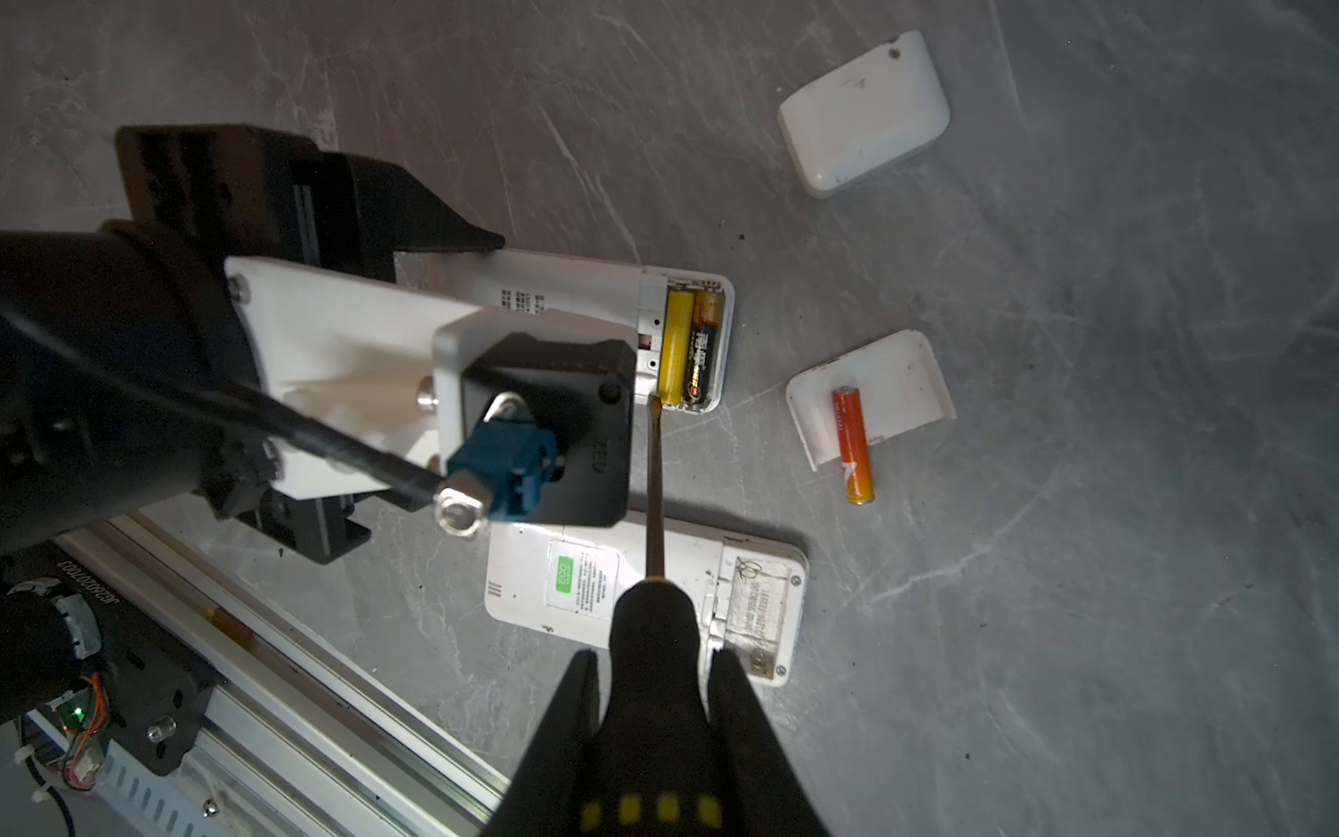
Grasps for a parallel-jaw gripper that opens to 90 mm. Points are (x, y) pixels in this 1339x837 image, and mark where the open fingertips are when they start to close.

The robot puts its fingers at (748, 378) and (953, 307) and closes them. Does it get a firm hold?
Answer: No

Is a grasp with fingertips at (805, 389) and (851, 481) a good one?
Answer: No

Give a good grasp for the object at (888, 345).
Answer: [[826, 518], [918, 303]]

